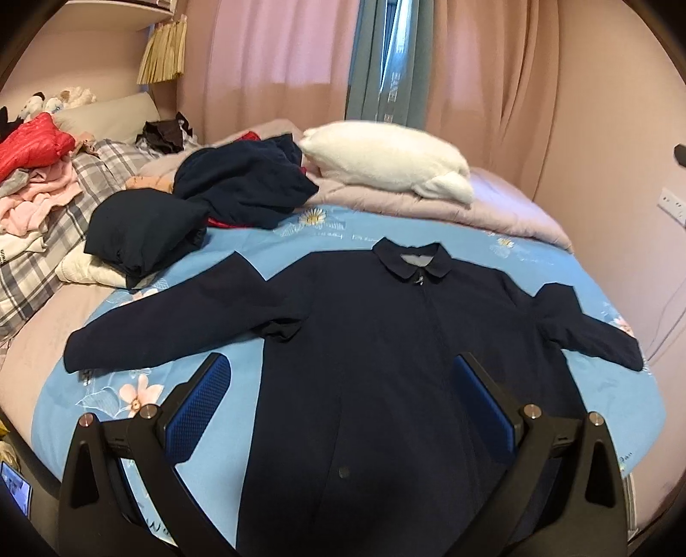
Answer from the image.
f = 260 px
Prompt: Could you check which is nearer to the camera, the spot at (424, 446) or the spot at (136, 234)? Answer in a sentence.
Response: Looking at the spot at (424, 446) and the spot at (136, 234), what sits nearer the lens is the spot at (424, 446).

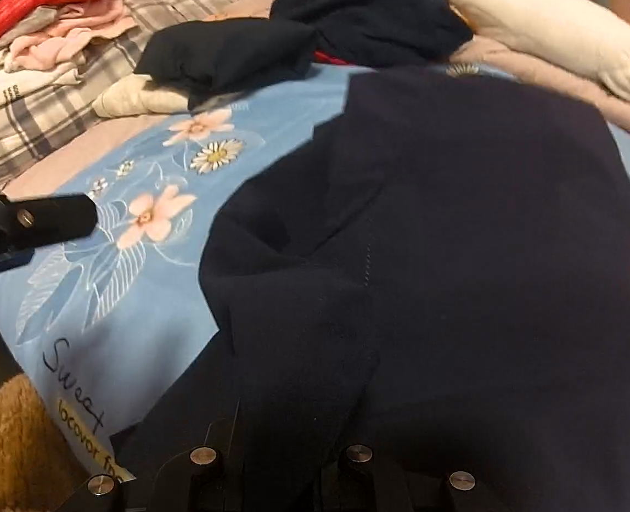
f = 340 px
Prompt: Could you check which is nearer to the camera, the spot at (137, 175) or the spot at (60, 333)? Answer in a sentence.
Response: Looking at the spot at (137, 175) and the spot at (60, 333), what sits nearer the lens is the spot at (60, 333).

